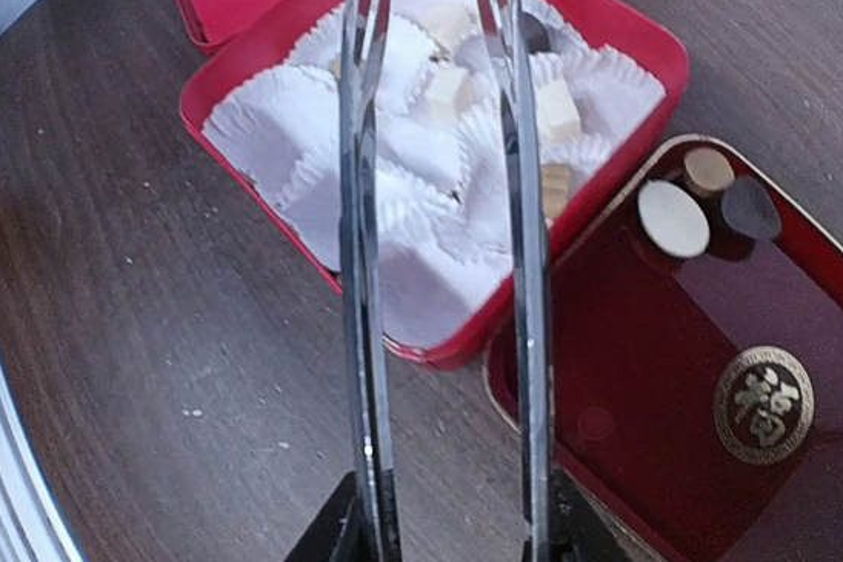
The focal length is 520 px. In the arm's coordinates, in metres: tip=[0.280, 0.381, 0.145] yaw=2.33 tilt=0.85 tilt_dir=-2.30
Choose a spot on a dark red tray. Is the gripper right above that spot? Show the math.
Dark red tray: pixel (649, 328)
Going straight down, the gripper lands at: (485, 462)
Gap right in the picture ≈ 0.077 m
Gap up in the picture ≈ 0.055 m
Picture right, in the arm's axes = (cos(yaw), sin(yaw)) = (cos(2.33), sin(2.33)) = (-0.688, 0.725)
Picture up, in the arm's axes = (-sin(yaw), cos(yaw)) = (-0.725, -0.688)
Move = gap right · picture right + gap up · picture up = 0.077 · (-0.688, 0.725) + 0.055 · (-0.725, -0.688) = (-0.093, 0.018) m
Target = tip + move = (0.280, 0.381) + (-0.093, 0.018) = (0.187, 0.399) m
Distance to move = √((-0.093)² + 0.018²) = 0.095 m
Lined up (within 0.02 m)? 0.095 ≥ 0.02, so no
